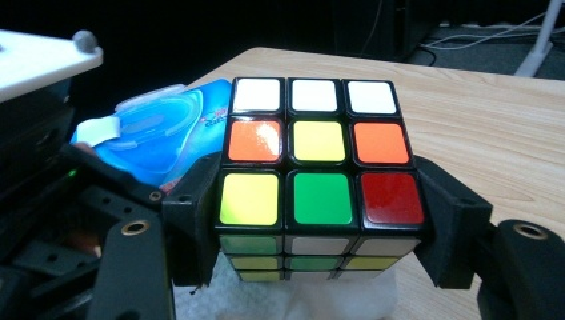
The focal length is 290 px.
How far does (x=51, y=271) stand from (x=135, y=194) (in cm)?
4.2

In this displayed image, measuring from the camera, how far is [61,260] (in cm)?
9.9

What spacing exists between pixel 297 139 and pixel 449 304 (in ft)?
0.560

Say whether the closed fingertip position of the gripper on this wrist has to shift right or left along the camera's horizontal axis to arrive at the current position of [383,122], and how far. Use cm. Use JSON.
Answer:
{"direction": "right", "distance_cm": 1.9}

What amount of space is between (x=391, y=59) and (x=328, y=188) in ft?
5.145

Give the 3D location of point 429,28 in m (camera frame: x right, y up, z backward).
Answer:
(0.877, 0.778, -1.708)

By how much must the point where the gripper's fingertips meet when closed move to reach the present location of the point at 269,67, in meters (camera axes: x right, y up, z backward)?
(-0.031, 0.173, -0.408)

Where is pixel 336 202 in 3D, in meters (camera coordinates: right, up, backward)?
(0.013, -0.010, -0.069)

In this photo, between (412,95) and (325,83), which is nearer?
(325,83)

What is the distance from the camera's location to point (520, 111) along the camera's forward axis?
29.0 cm

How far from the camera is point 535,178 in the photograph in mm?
229

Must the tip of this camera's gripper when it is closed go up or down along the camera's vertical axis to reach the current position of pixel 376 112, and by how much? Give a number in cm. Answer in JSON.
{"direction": "up", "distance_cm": 2.0}

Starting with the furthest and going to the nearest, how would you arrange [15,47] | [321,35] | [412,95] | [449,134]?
[321,35], [412,95], [449,134], [15,47]

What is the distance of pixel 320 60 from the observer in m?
0.491

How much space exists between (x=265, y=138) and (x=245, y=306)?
16.6 centimetres

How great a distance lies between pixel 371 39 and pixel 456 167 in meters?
1.285

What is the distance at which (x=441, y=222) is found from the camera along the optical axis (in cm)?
7.0

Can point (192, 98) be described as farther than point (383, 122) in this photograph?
Yes

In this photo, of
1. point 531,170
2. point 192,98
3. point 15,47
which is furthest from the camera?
point 192,98

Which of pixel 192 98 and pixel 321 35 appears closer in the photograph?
pixel 192 98

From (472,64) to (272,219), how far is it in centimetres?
176.1

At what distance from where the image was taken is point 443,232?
70 millimetres

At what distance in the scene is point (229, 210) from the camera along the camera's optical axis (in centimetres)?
7.1

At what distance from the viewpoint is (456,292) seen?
18.1 cm

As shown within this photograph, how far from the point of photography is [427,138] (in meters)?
0.292

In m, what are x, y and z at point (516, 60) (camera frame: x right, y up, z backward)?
(1.138, 0.481, -1.396)

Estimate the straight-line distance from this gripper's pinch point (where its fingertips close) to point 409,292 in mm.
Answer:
133
